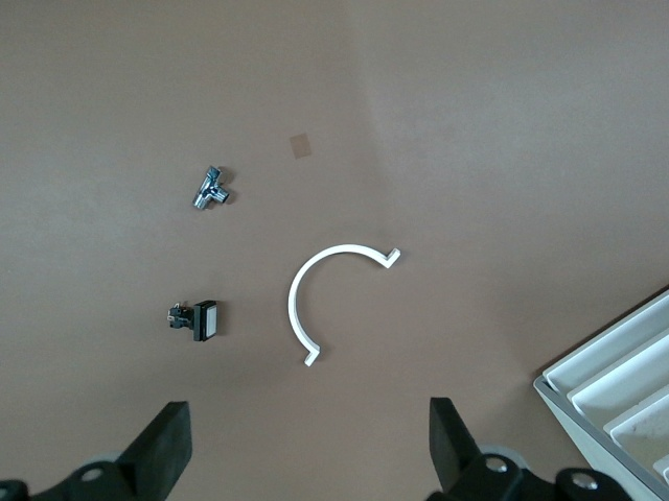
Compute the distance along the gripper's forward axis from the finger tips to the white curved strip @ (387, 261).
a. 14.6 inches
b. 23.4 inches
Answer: a
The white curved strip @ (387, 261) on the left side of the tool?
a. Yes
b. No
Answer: b
